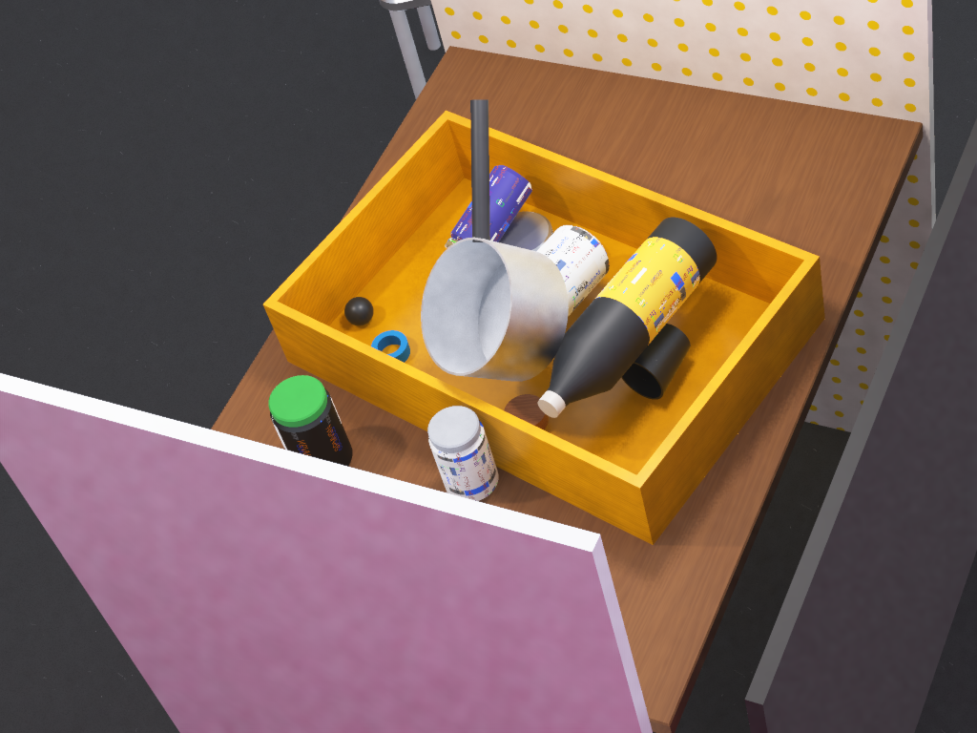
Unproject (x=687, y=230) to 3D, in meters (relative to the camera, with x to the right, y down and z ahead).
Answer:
(0.251, -0.171, 2.398)

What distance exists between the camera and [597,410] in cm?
242.6

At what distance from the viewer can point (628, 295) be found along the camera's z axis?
234.1 centimetres

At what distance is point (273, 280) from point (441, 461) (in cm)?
153.3

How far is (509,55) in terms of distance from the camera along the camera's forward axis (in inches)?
113.68

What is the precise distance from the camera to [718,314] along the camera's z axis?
8.159 ft

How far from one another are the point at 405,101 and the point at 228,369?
75.6 centimetres

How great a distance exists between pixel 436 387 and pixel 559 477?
0.623 ft

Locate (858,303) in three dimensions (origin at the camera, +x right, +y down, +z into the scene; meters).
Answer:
(0.583, -0.099, 3.001)

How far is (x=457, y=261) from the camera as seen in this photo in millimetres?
2379

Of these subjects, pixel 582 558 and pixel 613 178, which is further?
pixel 613 178

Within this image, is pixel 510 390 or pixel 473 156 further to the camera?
pixel 510 390

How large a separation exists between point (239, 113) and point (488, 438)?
194.2 cm

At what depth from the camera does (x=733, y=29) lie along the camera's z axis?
2648 millimetres

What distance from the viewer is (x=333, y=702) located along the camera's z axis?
2315mm

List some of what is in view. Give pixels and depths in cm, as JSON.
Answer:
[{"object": "jar", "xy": [309, 420], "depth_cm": 234.7}, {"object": "ball", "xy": [359, 311], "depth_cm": 256.7}]

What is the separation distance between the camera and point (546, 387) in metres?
2.466
